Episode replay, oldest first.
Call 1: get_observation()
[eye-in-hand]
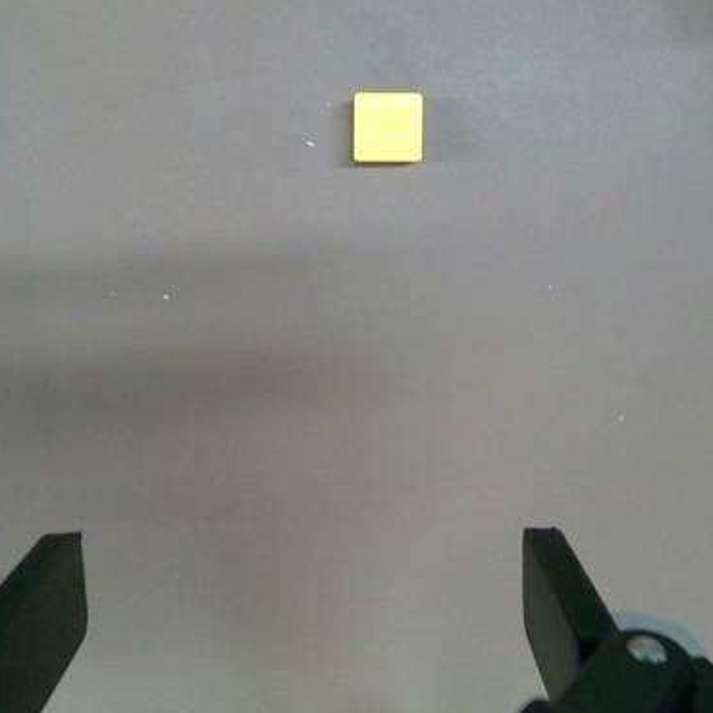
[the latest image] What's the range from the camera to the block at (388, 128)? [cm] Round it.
54 cm
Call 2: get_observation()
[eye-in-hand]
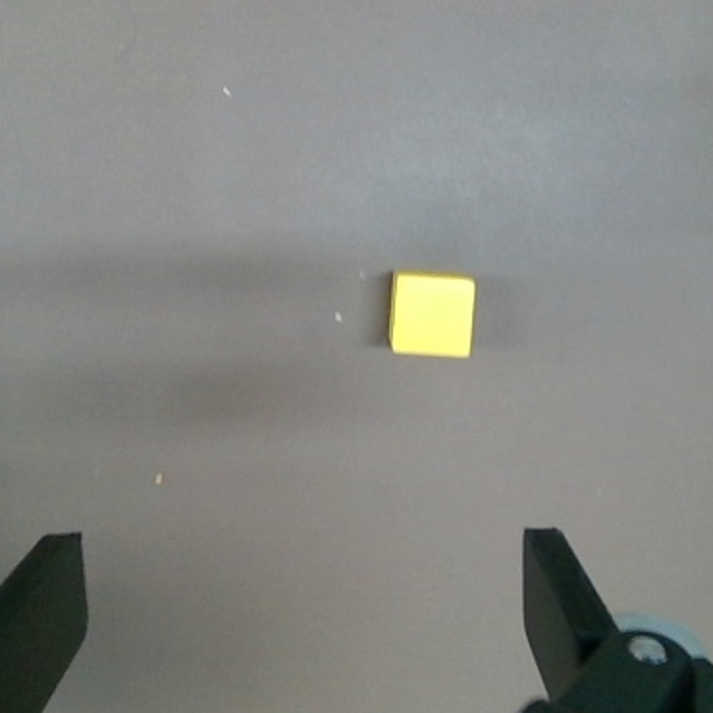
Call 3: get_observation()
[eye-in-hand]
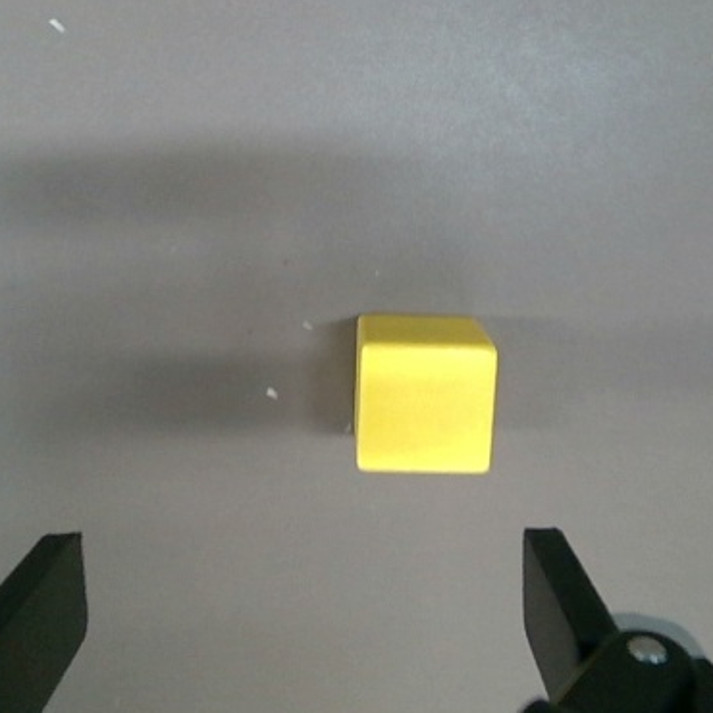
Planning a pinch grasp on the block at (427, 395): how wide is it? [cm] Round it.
5 cm
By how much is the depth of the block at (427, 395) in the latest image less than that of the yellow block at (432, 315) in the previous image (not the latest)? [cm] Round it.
20 cm
